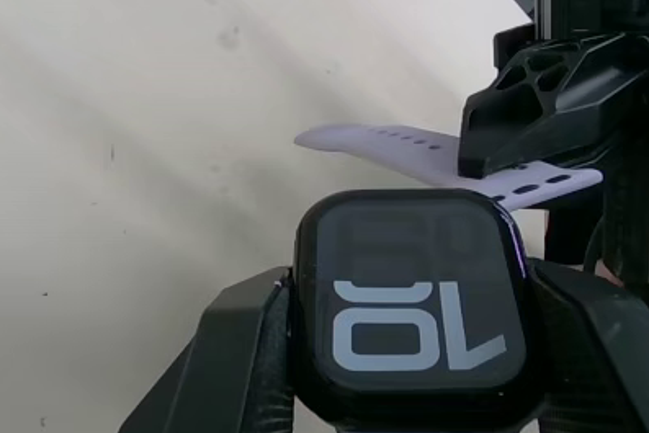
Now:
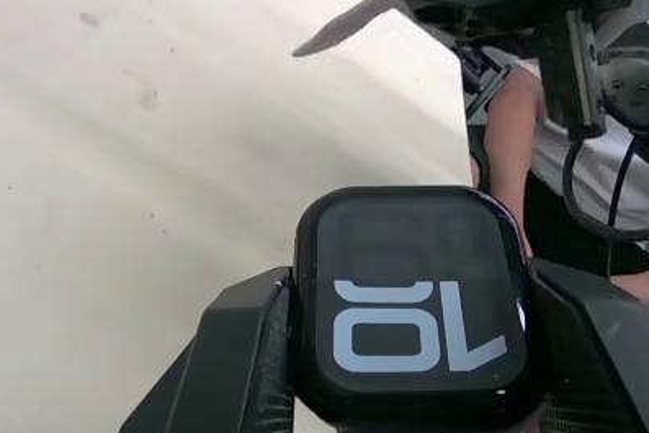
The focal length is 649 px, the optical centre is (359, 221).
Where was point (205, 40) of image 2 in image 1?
out of view
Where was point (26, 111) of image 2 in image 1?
[102, 31]
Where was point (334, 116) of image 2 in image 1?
[414, 84]
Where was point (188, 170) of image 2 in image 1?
[261, 122]
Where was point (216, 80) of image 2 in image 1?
[301, 25]
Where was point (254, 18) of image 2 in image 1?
out of view
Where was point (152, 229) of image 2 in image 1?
[216, 183]
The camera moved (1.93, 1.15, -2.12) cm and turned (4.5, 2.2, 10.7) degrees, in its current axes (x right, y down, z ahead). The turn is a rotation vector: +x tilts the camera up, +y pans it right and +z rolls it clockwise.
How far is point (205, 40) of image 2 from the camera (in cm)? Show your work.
In image 1: out of view, so can't triangulate
Depth ≈ 34.6 cm
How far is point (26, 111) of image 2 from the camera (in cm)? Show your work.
In image 1: (102, 31)
Lens distortion: small
Without the rotation = (102, 31) rotated by (-4.5, -2.2, -10.7) degrees = (51, 135)
Parallax in x = 51 − 26 = 25 px
Pixels from centre = 51 − 359 = -308 px
Depth = (focal length × move right − pixels from centre × move ahead) / parallax = (649 × 1.93 − (-308) × (-2.12)) / 25 = (1252.57 − 652.96) / 25 = 599.61 / 25 = 24.0 cm
